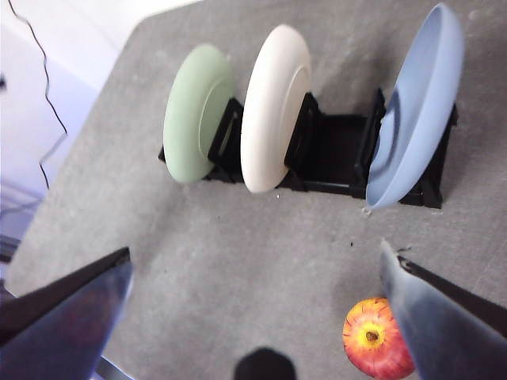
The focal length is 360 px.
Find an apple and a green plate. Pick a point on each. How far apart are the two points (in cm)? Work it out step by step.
Apple: pixel (374, 344), depth ≈ 31.8 cm
Green plate: pixel (203, 86), depth ≈ 44.8 cm
Difference in the image plane ≈ 31.8 cm
Depth difference = 44.8 − 31.8 = 13.0 cm
Straight-line distance = √(difference in the image plane² + depth difference²) = √(31.8² + 13.0²) = 34.4 cm
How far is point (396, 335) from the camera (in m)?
0.307
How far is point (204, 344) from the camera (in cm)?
47.3
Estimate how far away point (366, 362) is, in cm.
31.6
